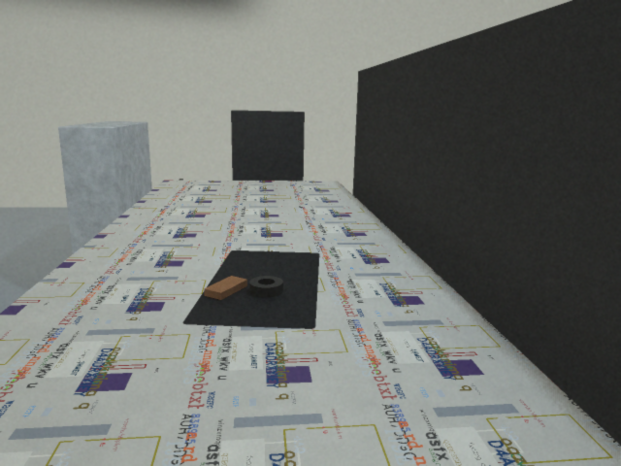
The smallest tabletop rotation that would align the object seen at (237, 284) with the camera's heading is 28 deg.
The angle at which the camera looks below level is 15 deg.
